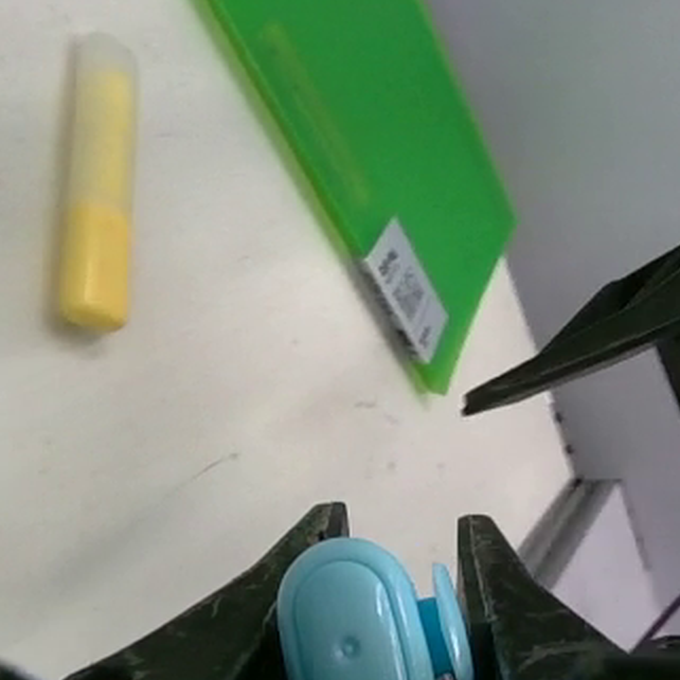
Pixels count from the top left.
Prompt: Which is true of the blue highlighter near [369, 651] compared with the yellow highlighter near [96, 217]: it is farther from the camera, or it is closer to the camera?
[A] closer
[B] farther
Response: [A] closer

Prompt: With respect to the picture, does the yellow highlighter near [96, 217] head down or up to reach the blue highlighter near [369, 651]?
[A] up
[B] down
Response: [B] down

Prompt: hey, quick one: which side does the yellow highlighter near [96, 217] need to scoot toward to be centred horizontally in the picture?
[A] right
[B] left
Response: [A] right

